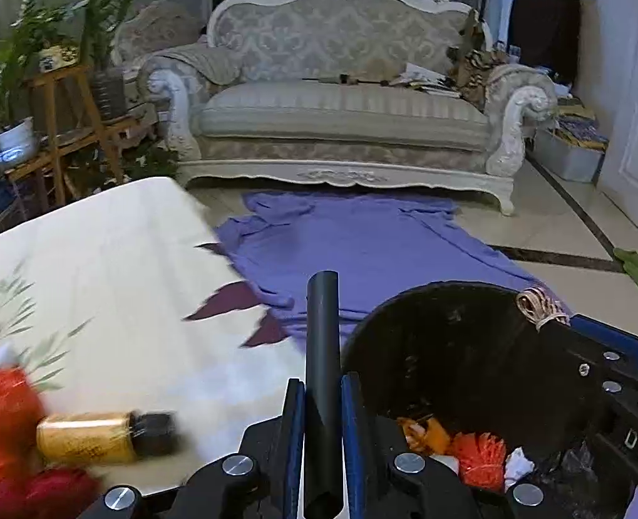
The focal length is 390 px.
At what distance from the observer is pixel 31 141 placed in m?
1.007

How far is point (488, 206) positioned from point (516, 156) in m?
0.311

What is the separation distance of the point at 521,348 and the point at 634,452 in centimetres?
31.7

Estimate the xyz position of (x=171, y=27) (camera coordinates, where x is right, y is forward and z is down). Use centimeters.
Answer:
(-143.6, 308.2, -231.5)

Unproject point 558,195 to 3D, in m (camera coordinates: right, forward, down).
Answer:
(1.433, 1.976, -0.418)

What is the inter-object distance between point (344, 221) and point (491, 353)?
3.957ft

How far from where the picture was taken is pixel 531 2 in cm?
268.4

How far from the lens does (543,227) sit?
64.19 inches

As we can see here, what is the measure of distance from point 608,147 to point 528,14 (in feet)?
5.884

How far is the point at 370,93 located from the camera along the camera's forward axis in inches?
60.67

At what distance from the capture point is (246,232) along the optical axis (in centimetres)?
149.7

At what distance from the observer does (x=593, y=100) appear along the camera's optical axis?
2.162 m

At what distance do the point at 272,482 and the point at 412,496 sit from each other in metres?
0.030

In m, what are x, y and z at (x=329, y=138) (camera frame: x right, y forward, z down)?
(0.042, 1.594, -0.521)

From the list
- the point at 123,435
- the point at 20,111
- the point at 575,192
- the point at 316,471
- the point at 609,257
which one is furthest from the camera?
the point at 575,192

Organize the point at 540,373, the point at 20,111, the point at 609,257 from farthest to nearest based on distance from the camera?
the point at 609,257, the point at 20,111, the point at 540,373

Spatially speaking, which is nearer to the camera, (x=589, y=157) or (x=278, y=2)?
(x=278, y=2)

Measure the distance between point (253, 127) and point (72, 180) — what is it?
2.564ft

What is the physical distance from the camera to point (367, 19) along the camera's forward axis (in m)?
1.862

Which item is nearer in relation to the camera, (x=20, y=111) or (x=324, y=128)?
(x=20, y=111)

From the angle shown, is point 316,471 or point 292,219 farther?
point 292,219

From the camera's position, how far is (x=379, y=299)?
3.854ft

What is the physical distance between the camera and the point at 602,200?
2021 mm
